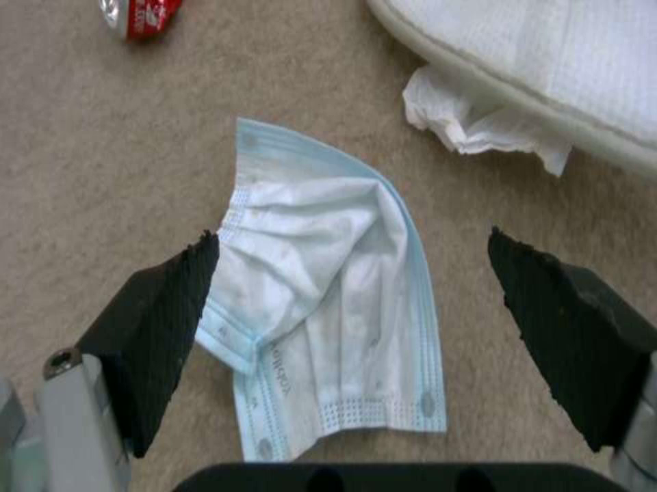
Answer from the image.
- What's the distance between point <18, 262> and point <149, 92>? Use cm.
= 10.9
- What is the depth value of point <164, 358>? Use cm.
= 8.6
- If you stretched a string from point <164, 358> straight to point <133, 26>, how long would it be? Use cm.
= 22.0
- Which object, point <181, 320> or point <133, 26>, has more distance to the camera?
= point <133, 26>
